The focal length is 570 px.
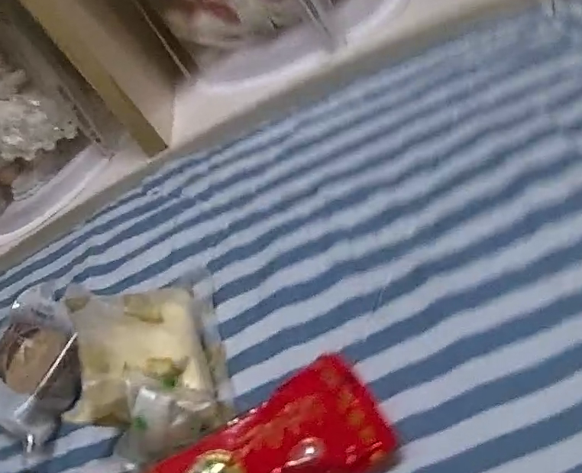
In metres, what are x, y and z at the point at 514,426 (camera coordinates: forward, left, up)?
(0.185, -0.082, -0.064)

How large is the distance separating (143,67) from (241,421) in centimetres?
30.0

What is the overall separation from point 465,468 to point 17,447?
0.799ft

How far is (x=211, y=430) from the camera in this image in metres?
0.224

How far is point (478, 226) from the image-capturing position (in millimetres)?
246

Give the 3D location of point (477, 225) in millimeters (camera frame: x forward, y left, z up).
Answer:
(247, -84, 8)

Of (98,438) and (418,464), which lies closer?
(418,464)

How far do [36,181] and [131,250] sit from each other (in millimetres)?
147

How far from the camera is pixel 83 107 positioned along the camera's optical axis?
42.3cm

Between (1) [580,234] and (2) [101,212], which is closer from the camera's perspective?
(1) [580,234]

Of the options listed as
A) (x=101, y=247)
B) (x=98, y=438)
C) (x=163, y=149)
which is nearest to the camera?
(x=98, y=438)

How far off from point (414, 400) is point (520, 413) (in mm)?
42

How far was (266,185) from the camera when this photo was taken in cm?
33.3

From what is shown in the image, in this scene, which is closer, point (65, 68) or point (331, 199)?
point (331, 199)

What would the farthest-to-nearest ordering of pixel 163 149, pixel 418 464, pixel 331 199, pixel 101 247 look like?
pixel 163 149 > pixel 101 247 > pixel 331 199 > pixel 418 464

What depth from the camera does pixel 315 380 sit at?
0.720ft

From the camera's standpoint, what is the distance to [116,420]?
9.02 inches

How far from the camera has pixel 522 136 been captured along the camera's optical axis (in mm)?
269

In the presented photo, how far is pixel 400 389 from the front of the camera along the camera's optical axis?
0.215 meters

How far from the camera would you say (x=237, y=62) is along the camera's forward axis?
0.412 metres

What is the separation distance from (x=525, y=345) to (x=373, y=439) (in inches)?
2.72

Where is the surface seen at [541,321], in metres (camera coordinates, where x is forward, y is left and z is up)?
(0.205, -0.098, -0.029)

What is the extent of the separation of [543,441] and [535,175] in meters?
0.125
